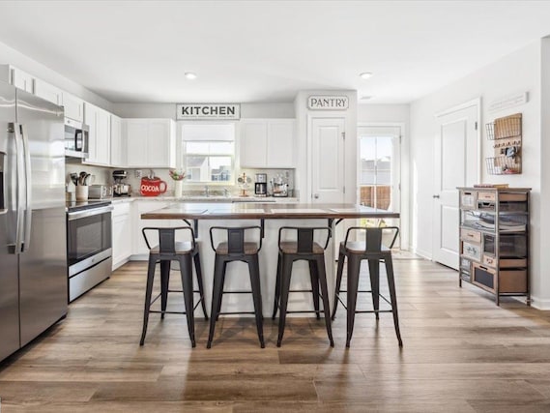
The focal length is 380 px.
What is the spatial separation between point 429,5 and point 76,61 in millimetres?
3476

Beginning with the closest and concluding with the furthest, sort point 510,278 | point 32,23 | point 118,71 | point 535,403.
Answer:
point 535,403 → point 32,23 → point 510,278 → point 118,71

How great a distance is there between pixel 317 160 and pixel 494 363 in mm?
3551

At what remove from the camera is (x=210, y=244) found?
3.09m

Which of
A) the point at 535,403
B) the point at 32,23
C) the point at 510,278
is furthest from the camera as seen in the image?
the point at 510,278

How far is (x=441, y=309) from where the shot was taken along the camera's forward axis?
11.5 ft

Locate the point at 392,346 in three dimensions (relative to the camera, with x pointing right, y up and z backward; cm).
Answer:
(83, -99, -268)

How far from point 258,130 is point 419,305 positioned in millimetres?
3449

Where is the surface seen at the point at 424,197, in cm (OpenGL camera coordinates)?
(226, 13, -574)

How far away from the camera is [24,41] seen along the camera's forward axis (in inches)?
133

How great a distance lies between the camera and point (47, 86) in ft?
12.0

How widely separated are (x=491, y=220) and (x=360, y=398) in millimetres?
2612

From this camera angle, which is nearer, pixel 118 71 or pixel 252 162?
pixel 118 71

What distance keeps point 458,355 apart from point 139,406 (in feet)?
6.63

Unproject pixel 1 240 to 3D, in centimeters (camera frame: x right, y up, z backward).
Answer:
(-163, -20, -218)

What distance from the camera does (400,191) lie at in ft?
21.0

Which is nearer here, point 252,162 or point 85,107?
point 85,107

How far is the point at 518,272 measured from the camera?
11.9 ft

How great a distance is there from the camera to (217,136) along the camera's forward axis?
6.06 meters

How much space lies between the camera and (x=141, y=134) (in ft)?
18.6

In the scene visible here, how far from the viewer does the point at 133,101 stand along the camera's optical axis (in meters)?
5.87

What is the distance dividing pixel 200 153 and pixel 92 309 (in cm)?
328
